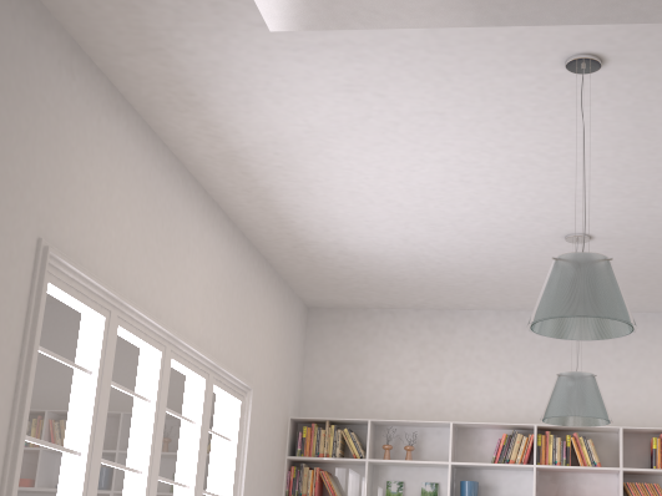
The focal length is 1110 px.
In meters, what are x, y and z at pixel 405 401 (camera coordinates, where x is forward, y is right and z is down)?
(9.29, 0.63, 1.30)

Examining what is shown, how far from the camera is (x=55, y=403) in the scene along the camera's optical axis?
511 centimetres

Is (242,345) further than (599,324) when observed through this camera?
Yes

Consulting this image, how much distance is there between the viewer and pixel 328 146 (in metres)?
6.16

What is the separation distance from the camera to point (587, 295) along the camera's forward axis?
444cm

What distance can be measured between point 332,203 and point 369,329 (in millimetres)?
2683

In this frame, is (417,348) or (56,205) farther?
(417,348)

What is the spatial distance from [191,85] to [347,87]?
777 mm

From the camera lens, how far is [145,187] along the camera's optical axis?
602 cm

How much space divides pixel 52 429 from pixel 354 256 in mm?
3446

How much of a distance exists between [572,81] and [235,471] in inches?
151

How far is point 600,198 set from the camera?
21.7 ft

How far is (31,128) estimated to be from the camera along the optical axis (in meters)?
4.78

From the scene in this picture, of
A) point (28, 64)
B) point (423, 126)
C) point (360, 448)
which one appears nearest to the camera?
point (28, 64)

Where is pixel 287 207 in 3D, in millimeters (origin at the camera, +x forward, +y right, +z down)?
(7201, -279, -262)

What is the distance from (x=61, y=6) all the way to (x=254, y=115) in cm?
126

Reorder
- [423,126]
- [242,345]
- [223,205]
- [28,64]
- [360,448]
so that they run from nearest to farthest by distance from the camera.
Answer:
1. [28,64]
2. [423,126]
3. [223,205]
4. [242,345]
5. [360,448]

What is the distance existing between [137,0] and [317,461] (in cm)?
515

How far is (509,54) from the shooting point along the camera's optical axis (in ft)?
16.3

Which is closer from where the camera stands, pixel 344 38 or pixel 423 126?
pixel 344 38

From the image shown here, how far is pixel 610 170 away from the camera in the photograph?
20.3 ft

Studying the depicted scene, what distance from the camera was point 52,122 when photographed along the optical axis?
4.98 metres

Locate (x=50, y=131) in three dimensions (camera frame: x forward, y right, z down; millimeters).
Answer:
(4951, -1222, -509)
